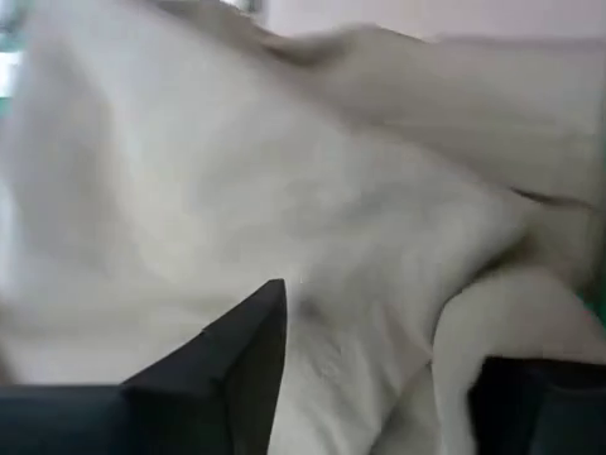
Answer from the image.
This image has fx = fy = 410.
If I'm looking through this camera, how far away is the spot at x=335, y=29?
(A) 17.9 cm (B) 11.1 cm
A
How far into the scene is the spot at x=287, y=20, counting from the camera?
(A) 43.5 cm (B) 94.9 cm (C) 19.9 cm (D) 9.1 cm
C
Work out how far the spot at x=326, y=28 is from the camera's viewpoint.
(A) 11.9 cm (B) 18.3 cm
B
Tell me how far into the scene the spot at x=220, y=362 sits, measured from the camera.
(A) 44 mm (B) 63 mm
B
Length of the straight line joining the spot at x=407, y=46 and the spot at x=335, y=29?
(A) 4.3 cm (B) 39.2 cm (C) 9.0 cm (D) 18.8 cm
A
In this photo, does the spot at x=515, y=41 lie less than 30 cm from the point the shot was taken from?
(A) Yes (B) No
A
